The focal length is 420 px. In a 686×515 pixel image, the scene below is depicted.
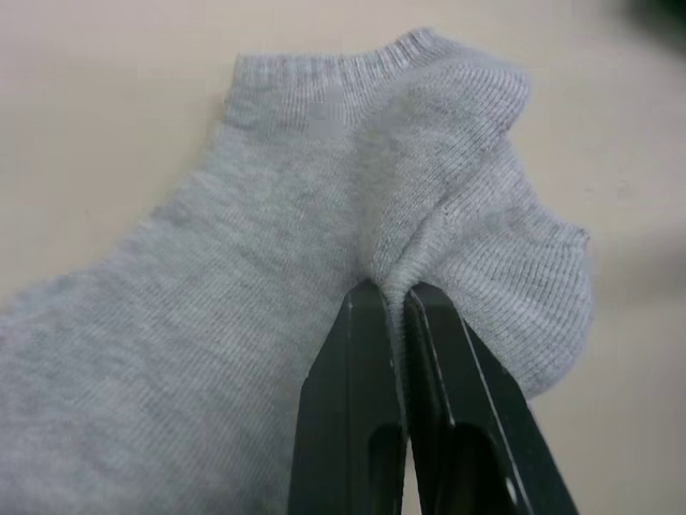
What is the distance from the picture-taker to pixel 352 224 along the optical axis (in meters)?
0.104

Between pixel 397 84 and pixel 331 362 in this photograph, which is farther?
pixel 397 84

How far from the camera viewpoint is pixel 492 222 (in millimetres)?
101

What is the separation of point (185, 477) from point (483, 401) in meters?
0.055

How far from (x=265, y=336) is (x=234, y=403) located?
0.016 meters

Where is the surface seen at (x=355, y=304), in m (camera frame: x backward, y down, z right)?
(-0.076, 0.009, 0.002)

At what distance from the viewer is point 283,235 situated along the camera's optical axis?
10.6 cm

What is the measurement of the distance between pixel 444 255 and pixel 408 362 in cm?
2.9

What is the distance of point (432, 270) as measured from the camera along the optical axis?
93mm

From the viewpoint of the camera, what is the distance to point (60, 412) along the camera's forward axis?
0.080 m

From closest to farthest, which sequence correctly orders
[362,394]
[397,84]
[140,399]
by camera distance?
[362,394], [140,399], [397,84]

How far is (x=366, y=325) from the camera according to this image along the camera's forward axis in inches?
2.79

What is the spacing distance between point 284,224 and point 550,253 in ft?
0.215

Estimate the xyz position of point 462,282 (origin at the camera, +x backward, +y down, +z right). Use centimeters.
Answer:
(-9.6, 0.6, 2.7)

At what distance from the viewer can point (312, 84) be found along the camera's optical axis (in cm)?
12.2

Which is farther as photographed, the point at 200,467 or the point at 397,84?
the point at 397,84

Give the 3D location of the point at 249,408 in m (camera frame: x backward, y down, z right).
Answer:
(-0.083, 0.030, -0.019)

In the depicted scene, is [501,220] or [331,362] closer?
[331,362]

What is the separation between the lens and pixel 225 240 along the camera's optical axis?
0.338 ft

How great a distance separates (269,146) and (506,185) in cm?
6.3

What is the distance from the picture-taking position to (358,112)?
0.386 ft

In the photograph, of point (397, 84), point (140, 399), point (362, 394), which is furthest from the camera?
point (397, 84)

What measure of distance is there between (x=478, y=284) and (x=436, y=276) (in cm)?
1.1
